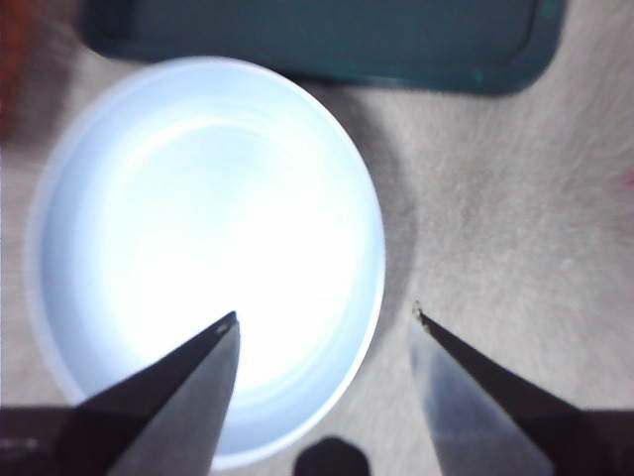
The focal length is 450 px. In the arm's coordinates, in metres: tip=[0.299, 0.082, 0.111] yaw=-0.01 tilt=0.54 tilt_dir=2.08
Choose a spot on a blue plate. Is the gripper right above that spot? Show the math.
Blue plate: pixel (89, 178)
Spot straight below the gripper: (383, 315)
Gap right in the picture ≈ -0.176 m
Gap up in the picture ≈ 0.075 m
Picture right, in the arm's axes = (cos(yaw), sin(yaw)) = (cos(-0.01), sin(-0.01)) = (1.000, -0.010)
Picture up, in the arm's axes = (-sin(yaw), cos(yaw)) = (0.010, 1.000)
Move = gap right × picture right + gap up × picture up = -0.176 × (1.000, -0.010) + 0.075 × (0.010, 1.000) = (-0.175, 0.077) m
Goal = tip + move = (0.299, 0.082) + (-0.175, 0.077) = (0.124, 0.159) m
Length of the move = √((-0.175)² + 0.077²) = 0.191 m
Lined up (within 0.02 m)? 0.191 ≥ 0.02, so no
